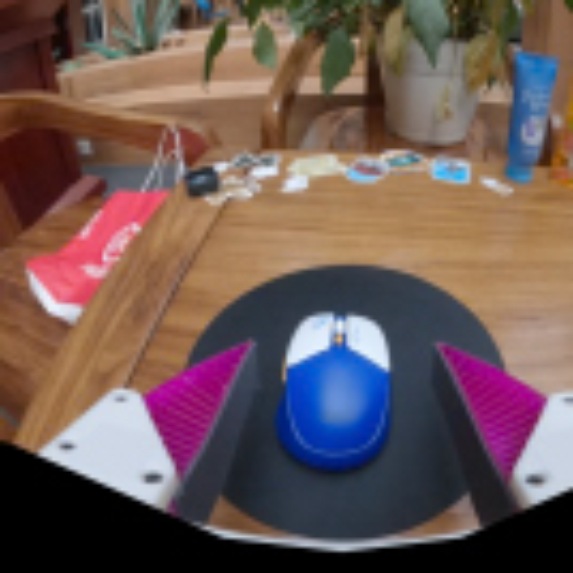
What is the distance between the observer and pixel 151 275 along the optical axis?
0.33m

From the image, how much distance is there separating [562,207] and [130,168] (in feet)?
6.16

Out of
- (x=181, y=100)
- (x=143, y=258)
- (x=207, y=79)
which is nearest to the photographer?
(x=143, y=258)

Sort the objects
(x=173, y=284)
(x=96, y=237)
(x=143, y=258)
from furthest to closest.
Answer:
(x=96, y=237) → (x=143, y=258) → (x=173, y=284)

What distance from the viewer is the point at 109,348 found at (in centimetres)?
27.0

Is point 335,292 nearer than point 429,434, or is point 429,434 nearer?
point 429,434

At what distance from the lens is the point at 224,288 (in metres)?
0.31

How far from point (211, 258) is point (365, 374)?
0.639 ft

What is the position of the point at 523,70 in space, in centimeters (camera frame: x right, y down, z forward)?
(25.3, -22.5, 29.3)

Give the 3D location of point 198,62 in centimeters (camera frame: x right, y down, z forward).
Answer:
(-52.8, -119.0, 174.9)

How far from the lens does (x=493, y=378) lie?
122mm

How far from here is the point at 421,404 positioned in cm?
21.5

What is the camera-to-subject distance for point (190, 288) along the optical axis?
312 mm

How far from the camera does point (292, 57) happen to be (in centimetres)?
81.9

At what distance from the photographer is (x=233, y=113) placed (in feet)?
4.61

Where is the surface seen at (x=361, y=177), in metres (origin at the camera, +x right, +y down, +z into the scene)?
(0.086, -0.126, 0.416)

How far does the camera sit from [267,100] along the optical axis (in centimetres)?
71.5

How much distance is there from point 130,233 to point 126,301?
317 mm

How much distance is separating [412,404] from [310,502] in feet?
0.29

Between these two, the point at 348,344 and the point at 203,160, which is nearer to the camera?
the point at 348,344

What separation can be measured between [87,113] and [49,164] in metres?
0.87

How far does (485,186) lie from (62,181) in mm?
1599

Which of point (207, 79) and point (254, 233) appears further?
point (207, 79)
